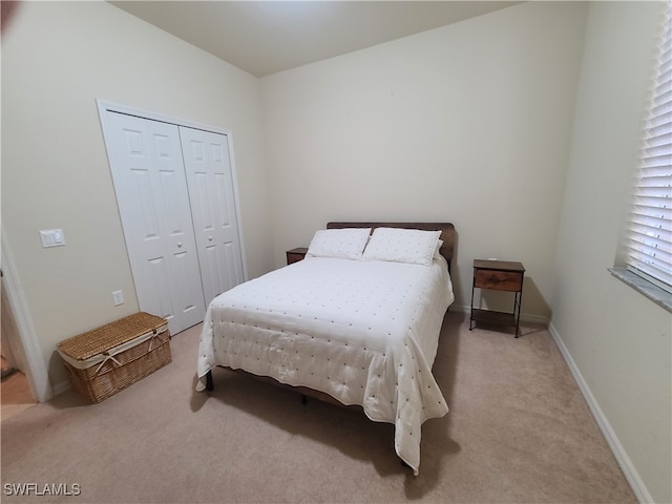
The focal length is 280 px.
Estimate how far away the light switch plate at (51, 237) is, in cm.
182.5
